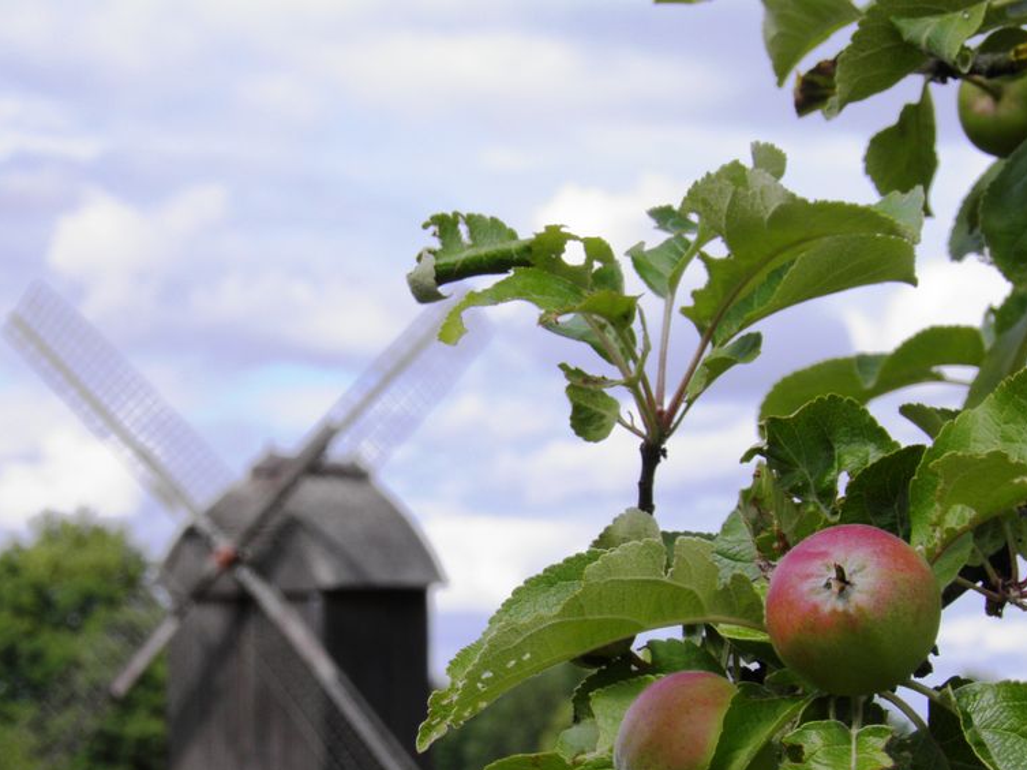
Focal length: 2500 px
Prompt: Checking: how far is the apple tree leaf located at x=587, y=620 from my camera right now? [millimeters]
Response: 751

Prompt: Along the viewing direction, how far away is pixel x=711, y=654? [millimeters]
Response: 804

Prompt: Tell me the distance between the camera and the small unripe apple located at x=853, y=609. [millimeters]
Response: 710

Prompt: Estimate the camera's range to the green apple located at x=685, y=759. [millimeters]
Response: 742

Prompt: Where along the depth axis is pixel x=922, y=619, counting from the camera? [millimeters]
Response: 731

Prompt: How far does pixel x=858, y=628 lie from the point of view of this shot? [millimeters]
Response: 714

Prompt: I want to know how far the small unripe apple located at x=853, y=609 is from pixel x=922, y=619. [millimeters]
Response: 32

